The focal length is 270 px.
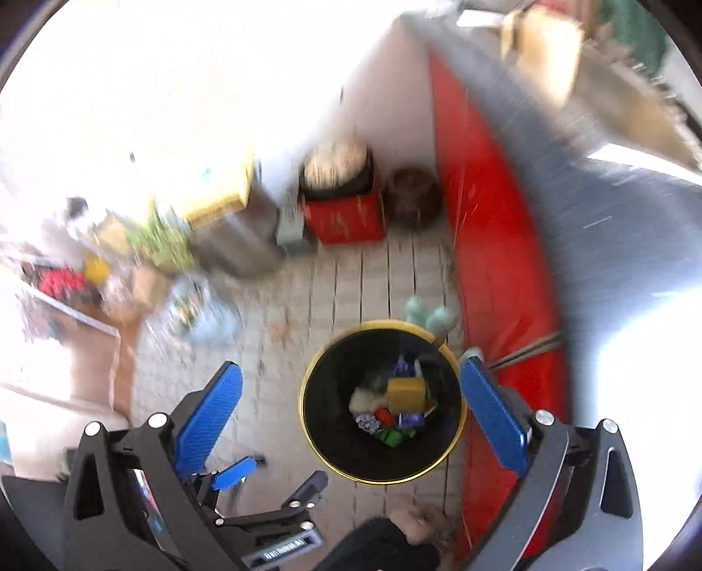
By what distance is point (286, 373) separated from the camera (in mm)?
951

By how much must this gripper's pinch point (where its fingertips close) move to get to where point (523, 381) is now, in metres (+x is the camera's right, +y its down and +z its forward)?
(0.188, 0.066, 0.118)

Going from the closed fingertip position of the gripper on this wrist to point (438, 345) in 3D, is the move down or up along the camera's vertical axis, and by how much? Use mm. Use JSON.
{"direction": "down", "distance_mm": 47}

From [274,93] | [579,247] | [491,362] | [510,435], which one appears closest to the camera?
[510,435]

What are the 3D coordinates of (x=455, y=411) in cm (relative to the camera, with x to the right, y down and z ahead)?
(16.1, 19.3, 37.9)

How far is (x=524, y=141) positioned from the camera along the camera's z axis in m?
0.170

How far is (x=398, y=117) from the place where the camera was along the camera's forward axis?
0.808 metres

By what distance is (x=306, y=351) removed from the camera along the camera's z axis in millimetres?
970

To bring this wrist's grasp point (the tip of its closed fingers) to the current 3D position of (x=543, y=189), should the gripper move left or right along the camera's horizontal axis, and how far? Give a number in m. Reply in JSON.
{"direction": "right", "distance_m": 0.136}

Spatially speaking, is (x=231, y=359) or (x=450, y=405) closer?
(x=450, y=405)

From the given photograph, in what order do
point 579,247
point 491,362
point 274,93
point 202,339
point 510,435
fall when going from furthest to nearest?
point 202,339 > point 274,93 > point 491,362 > point 579,247 > point 510,435

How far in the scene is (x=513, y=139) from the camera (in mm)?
176

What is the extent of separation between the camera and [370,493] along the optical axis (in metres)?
0.698

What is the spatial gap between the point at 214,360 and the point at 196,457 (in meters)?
1.175

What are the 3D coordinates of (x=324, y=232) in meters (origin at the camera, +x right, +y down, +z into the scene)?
(-0.112, -0.222, 1.032)

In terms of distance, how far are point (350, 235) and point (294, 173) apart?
1.192 ft

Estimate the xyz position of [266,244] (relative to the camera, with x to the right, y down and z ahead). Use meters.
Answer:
(-0.349, -0.180, 1.043)

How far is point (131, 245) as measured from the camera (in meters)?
0.890

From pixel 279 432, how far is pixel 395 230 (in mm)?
905

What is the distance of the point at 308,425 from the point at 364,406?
0.205 metres

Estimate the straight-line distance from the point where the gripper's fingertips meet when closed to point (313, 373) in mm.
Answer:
288

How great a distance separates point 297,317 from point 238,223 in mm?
423

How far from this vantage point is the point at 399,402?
1.540ft

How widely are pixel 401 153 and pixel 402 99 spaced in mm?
236

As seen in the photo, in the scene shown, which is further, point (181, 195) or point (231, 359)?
point (231, 359)

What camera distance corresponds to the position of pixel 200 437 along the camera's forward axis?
70mm

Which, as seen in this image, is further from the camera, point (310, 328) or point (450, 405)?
point (310, 328)
